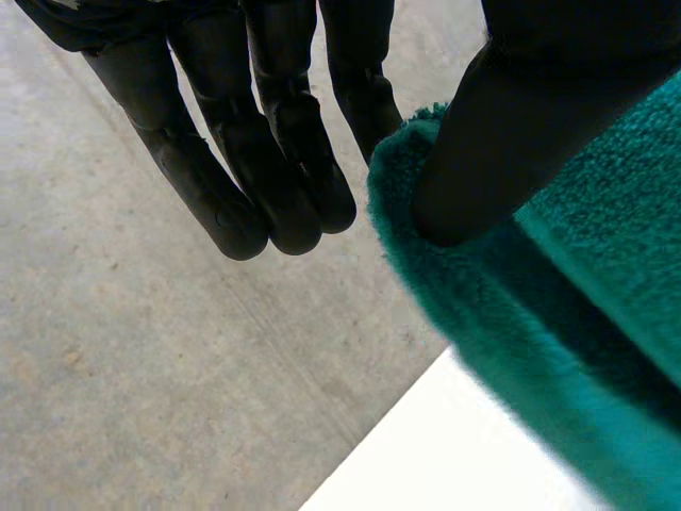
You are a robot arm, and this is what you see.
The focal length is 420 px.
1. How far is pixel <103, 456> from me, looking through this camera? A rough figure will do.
Roughly 58 cm from the viewpoint.
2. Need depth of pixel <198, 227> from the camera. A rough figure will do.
It's 70 cm away.
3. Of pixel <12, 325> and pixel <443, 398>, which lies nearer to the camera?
The nearer one is pixel <12, 325>.
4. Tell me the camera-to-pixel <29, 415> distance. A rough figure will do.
Its depth is about 56 cm.
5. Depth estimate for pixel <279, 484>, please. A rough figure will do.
67 cm from the camera.
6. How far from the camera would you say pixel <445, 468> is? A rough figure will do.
54 cm.
